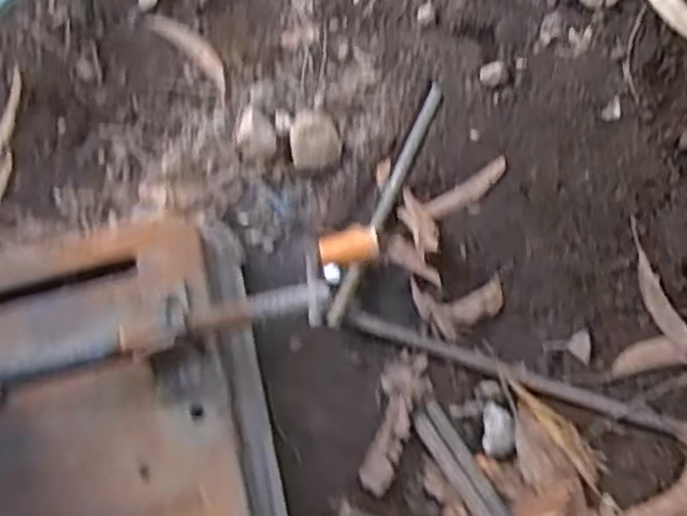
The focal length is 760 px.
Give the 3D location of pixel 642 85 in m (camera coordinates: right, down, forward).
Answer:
(0.245, -0.141, 0.588)

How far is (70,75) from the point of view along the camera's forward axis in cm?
65.3

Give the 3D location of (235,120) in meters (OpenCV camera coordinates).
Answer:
(-0.088, -0.114, 0.633)

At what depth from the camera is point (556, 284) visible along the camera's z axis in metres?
0.577

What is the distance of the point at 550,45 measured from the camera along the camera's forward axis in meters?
0.609

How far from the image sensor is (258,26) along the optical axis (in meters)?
0.633

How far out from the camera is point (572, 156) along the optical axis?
1.960 feet

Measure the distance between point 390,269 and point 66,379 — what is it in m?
0.235

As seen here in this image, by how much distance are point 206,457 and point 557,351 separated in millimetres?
262

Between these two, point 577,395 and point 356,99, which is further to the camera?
point 356,99

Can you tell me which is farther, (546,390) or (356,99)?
(356,99)

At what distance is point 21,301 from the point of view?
0.543m

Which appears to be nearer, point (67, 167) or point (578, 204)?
point (578, 204)

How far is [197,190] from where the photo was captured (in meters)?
0.623

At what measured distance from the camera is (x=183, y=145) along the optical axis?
63.7cm

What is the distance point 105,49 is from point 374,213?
26.8cm

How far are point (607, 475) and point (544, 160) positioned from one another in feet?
0.806

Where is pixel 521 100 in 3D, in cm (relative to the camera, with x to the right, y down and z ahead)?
(14.6, -13.0, 60.5)

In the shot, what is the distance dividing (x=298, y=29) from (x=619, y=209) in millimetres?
303

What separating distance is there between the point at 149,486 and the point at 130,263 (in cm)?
14.8

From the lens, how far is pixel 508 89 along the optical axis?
605mm
